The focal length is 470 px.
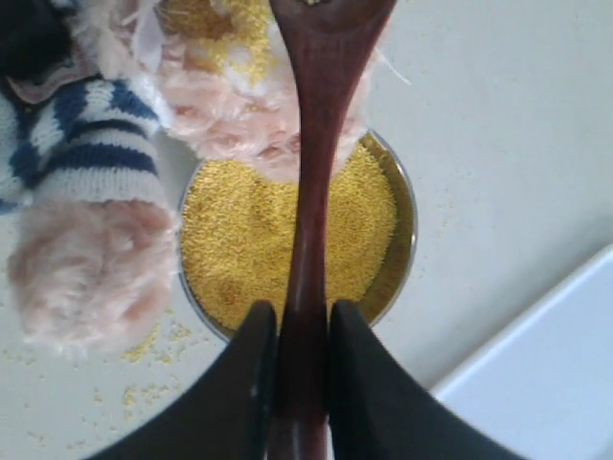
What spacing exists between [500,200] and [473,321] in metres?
0.097

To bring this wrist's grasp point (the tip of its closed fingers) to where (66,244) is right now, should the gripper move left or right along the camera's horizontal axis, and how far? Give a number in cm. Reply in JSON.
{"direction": "left", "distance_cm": 6.3}

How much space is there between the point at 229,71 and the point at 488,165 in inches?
10.66

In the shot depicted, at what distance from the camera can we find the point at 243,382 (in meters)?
0.079

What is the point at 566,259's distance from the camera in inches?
15.71

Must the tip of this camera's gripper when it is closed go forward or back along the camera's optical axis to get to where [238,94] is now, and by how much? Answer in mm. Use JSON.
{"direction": "forward", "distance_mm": 43}

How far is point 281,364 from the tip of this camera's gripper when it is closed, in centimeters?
2.0

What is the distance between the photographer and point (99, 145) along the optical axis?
149 mm

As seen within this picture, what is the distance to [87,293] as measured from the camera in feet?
0.411

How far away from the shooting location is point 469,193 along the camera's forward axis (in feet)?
1.195

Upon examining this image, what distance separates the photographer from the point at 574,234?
40.0cm

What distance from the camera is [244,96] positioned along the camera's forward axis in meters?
0.164

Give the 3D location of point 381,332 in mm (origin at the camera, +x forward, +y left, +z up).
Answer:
(347, -57, -90)

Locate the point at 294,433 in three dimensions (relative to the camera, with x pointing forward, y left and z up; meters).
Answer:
(0.097, 0.002, -0.045)

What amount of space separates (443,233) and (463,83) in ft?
0.371

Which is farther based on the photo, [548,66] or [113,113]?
[548,66]

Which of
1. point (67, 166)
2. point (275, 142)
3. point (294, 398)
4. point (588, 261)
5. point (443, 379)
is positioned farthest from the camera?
point (588, 261)

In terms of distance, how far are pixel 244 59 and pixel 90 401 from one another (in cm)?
23.7

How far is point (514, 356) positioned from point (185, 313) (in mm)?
266

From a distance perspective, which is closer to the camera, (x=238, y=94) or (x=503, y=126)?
(x=238, y=94)

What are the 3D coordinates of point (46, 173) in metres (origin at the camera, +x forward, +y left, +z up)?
(0.144, 0.078, 0.011)

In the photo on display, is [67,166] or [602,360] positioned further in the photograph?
[602,360]

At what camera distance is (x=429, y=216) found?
1.162 feet

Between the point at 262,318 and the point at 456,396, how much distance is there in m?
0.319

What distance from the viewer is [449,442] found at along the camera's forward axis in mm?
64

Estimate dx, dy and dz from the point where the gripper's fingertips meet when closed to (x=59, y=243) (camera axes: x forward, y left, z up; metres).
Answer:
(0.007, 0.065, 0.023)

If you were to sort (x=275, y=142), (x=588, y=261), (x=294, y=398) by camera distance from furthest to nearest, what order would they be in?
(x=588, y=261)
(x=275, y=142)
(x=294, y=398)
